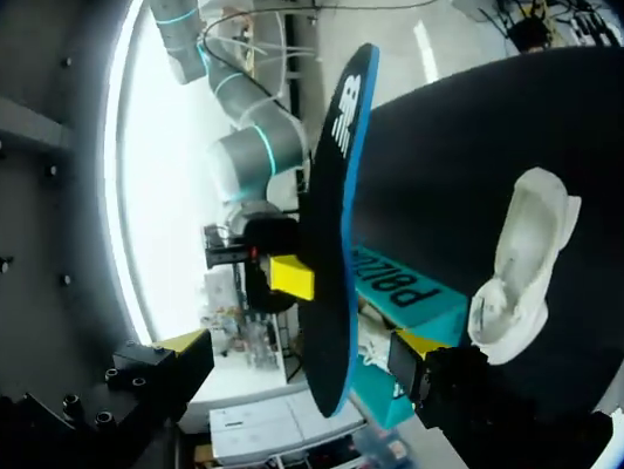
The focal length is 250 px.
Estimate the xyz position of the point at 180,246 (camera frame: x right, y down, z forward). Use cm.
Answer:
(-162.8, 14.5, 276.8)

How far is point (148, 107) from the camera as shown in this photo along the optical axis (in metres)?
2.322

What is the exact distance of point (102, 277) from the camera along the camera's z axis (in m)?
2.221

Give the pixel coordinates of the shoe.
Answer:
[525, 258]

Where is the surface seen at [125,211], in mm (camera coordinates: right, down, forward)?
(-2333, -307, 2459)

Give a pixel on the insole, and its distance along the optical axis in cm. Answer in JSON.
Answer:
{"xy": [331, 236], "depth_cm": 13.4}

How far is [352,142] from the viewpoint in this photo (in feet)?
0.373

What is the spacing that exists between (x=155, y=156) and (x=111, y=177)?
61.6 cm

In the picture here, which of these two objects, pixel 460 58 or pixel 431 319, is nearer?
pixel 431 319

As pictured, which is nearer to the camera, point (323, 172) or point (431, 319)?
point (323, 172)

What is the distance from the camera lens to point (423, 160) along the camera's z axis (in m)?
0.441

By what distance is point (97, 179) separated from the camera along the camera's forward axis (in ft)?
6.716

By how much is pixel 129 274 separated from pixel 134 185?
3.629 ft

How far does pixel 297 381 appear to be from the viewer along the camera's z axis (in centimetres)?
303.9

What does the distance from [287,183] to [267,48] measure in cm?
183.2

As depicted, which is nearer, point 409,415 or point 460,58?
point 409,415

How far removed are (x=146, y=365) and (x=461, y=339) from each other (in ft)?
1.619

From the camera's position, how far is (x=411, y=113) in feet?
1.452

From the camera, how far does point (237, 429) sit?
224.9 centimetres
